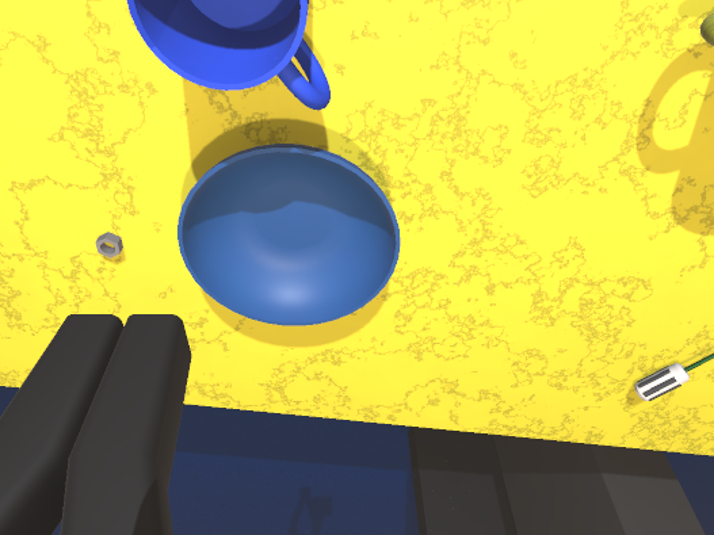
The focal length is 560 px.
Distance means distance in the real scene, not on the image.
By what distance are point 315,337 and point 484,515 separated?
1478 mm

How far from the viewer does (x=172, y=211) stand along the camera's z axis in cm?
40.7

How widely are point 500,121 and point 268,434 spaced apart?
1786 mm

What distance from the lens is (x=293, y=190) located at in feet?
1.29

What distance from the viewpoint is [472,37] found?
33.7 centimetres

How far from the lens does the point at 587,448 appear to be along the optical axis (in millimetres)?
1245

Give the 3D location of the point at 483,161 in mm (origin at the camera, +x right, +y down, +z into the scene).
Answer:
(87, -73, 389)

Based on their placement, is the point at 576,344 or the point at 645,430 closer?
the point at 576,344

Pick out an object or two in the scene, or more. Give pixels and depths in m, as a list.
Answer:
- mug [228, 22]: 0.323 m
- nut [106, 248]: 0.421 m
- screwdriver [679, 373]: 0.517 m
- bowl [289, 234]: 0.418 m

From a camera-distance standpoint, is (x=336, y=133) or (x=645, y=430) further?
(x=645, y=430)

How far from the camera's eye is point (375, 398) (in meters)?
0.55

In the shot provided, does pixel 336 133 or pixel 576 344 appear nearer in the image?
pixel 336 133

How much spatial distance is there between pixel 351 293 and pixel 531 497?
126.7 centimetres

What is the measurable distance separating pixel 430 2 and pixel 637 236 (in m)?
0.24

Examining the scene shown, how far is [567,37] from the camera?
33.9 cm

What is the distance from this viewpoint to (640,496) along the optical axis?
1158 mm

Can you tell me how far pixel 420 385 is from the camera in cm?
54.1

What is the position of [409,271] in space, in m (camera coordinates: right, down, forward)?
(0.042, 0.003, 0.449)
